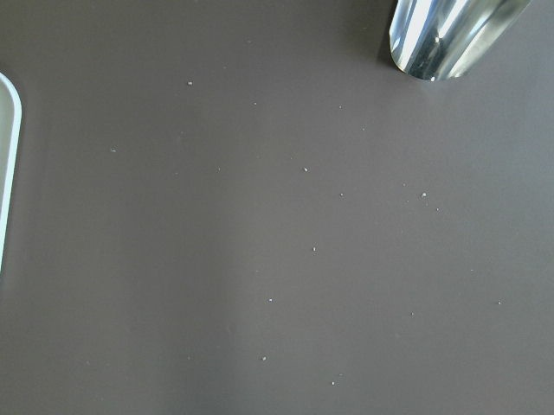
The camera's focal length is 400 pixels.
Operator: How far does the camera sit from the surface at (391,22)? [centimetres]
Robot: 29.9
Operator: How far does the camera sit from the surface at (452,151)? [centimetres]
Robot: 33.3
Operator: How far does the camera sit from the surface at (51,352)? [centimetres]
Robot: 36.2
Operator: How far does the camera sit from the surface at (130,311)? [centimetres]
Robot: 35.6
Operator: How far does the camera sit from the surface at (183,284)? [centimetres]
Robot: 35.2
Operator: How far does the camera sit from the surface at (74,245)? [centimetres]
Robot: 34.7
